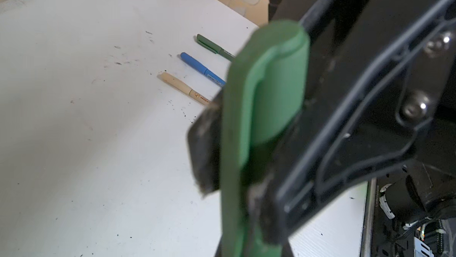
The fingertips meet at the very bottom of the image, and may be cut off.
18 inches forward along the gripper axis — would that still leave it short of the tan pen at pixel [166, 77]?
A) Yes
B) No
B
whats the distance to the blue pen at pixel [194, 64] from the gripper fingers
A) 8 inches
B) 17 inches
B
What's the left-right separation from the fingertips to the tan pen at pixel [166, 77]?
A) right 6 inches
B) left 6 inches
B
